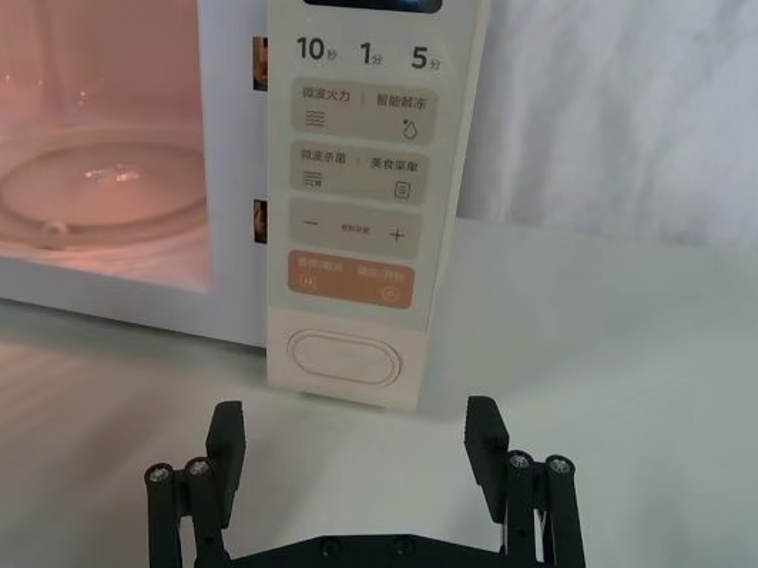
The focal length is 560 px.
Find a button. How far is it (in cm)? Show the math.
Position in the image: (345, 359)
Edges: (288, 347), (399, 367)
Size in pixels = √((399 - 288)² + (367 - 347)²) = 113 px
Actual size ≈ 5.7 cm
Depth = focal length × actual size / size in pixels = 560 × 5.7 / 113 = 28.2 cm
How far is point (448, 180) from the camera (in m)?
0.230
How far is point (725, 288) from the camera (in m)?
0.445
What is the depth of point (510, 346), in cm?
36.3
